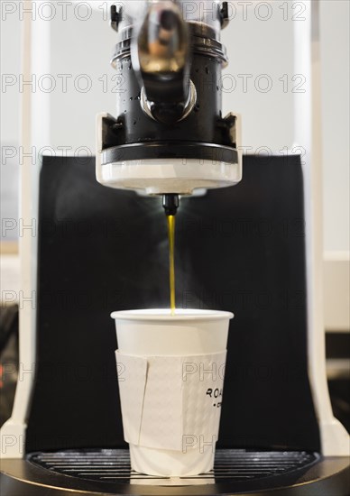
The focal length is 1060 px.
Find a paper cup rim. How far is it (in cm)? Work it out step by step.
Location: (171, 317)
Opposite edges: (111, 315), (234, 315)
Size in the image = 234 - 111 = 123 px
Actual size ~ 8.9 cm
Depth = focal length * actual size / size in the image = 1060 * 8.9 / 123 = 76.7 cm
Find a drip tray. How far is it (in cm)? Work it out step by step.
Location: (222, 468)
Opposite edges: (32, 463), (317, 460)
Size in the image = sqrt((317 - 32)**2 + (463 - 460)**2) = 285 px
Actual size ~ 20.8 cm
Depth = focal length * actual size / size in the image = 1060 * 20.8 / 285 = 77.4 cm
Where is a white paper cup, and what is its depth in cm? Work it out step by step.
Location: (170, 387)
Opposite edges: (169, 311), (170, 475)
Size in the image = sqrt((170 - 169)**2 + (475 - 311)**2) = 164 px
Actual size ~ 11.7 cm
Depth = focal length * actual size / size in the image = 1060 * 11.7 / 164 = 75.6 cm
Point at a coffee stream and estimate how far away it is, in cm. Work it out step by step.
Location: (171, 260)
Opposite edges: (170, 215), (172, 314)
Size in the image = sqrt((172 - 170)**2 + (314 - 215)**2) = 99 px
Actual size ~ 7.4 cm
Depth = focal length * actual size / size in the image = 1060 * 7.4 / 99 = 79.2 cm
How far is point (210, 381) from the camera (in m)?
0.760
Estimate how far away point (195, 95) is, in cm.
71.4
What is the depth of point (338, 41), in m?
0.883
